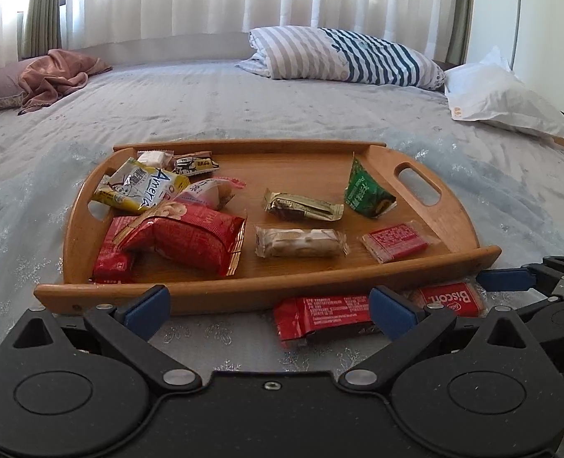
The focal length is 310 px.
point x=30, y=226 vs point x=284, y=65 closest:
point x=30, y=226
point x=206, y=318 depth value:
19.4 cm
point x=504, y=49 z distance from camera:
104.9 cm
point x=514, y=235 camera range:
29.9 cm
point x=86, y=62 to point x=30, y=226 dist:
122.5 cm
